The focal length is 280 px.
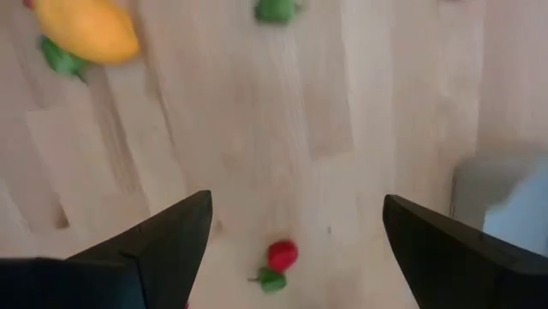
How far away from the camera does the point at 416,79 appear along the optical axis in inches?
11.27

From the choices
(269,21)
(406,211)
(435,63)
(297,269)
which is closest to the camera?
(406,211)

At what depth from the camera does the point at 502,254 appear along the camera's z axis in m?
0.064

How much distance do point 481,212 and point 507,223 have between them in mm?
109

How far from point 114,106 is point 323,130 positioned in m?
0.215

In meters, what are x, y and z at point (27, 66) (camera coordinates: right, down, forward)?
(-0.236, -0.086, 0.263)

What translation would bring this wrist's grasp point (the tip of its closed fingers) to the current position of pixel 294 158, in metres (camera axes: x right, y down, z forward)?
(0.010, -0.017, 0.196)

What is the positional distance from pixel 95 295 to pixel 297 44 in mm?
265

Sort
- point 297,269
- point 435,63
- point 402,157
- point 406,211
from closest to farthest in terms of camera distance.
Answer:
point 406,211
point 435,63
point 402,157
point 297,269

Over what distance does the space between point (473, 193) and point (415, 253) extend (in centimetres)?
25.9

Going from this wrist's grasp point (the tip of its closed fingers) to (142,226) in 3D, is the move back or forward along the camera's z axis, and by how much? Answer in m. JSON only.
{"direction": "back", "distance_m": 0.035}

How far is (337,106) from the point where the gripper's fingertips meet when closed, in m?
0.202

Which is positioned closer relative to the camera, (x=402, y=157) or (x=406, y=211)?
(x=406, y=211)

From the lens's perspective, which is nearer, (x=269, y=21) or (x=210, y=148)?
(x=269, y=21)

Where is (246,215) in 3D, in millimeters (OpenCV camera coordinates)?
(-34, 68, 323)

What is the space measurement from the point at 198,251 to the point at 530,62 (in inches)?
14.72

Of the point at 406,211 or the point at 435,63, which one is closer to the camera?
the point at 406,211

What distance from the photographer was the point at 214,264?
341mm

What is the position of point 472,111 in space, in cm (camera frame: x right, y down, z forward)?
(21.4, -5.0, 30.0)

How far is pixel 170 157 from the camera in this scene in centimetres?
29.7

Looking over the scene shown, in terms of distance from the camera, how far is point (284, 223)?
1.079 feet

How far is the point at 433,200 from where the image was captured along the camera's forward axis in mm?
331

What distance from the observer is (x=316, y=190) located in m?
0.318

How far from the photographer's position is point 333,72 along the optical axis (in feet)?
0.917

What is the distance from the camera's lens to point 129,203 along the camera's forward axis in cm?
31.0

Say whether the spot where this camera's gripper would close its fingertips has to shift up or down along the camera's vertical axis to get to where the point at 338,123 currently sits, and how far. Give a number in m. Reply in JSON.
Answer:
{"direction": "up", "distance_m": 0.054}

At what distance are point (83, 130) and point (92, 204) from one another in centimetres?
8.4
